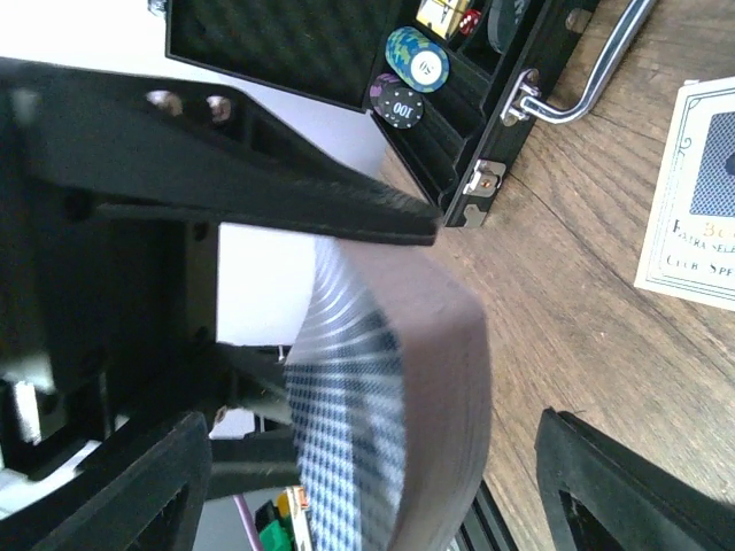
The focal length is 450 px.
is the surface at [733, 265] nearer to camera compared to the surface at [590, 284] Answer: yes
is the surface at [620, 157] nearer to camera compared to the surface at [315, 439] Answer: no
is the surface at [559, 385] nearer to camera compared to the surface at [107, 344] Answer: no
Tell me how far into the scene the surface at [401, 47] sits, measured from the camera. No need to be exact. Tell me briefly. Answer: It's roughly 396 millimeters from the lens.
